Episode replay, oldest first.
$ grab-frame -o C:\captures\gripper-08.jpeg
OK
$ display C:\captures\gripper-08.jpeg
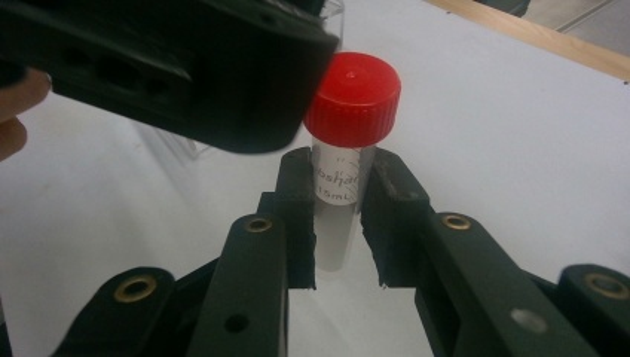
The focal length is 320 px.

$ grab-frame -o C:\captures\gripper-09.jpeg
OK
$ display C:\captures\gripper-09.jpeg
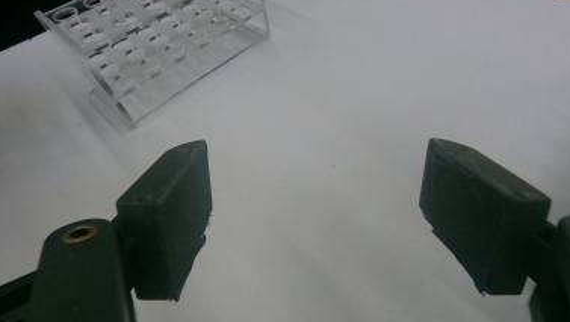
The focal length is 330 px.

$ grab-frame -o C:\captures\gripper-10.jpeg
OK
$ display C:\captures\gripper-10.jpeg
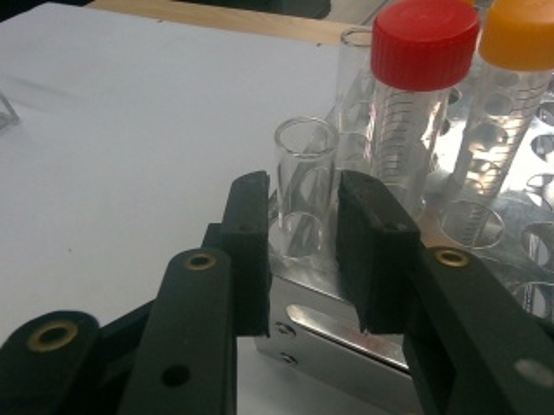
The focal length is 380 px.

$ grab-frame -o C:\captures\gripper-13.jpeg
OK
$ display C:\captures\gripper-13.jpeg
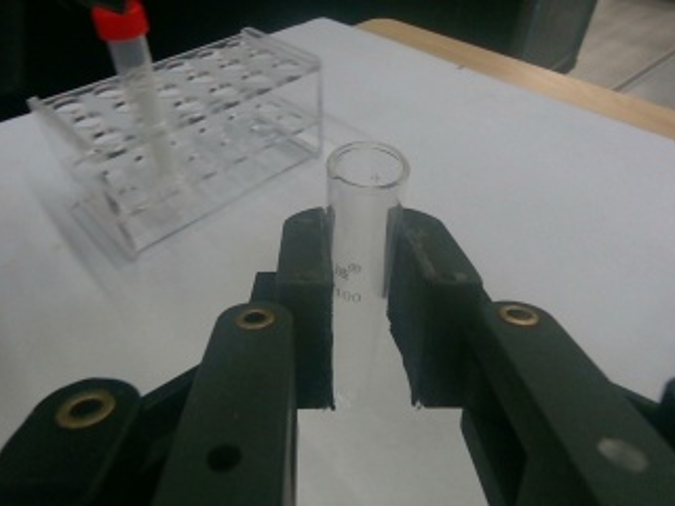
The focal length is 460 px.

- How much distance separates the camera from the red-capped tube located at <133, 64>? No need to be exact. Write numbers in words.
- Two hundred thirteen millimetres
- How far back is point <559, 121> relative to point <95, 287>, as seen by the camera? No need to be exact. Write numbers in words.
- One hundred twenty-seven millimetres
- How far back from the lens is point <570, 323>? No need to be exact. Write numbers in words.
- Two hundred thirty-four millimetres
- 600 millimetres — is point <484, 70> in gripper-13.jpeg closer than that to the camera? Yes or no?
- Yes
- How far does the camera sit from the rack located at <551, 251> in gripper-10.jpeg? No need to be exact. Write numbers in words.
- One hundred four millimetres
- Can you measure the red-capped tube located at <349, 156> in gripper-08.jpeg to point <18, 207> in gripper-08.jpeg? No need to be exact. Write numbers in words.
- Two hundred sixty-two millimetres
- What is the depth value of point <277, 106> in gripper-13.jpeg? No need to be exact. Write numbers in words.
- Three hundred two millimetres
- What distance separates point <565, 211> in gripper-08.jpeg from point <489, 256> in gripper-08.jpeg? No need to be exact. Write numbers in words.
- Two hundred four millimetres
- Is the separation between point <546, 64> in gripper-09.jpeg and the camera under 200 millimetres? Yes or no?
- No
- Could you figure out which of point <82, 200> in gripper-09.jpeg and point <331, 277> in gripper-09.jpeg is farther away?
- Point <82, 200> in gripper-09.jpeg
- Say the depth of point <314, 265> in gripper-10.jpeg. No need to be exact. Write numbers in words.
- Ninety-nine millimetres
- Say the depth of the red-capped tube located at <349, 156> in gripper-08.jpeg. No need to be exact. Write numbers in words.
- Seventy millimetres
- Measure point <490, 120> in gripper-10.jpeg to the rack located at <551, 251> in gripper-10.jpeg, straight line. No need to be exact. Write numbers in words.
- Forty-one millimetres
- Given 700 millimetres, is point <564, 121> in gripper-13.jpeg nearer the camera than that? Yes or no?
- Yes
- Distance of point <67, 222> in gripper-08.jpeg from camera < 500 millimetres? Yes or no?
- Yes
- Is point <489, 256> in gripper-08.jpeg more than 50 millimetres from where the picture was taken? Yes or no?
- Yes
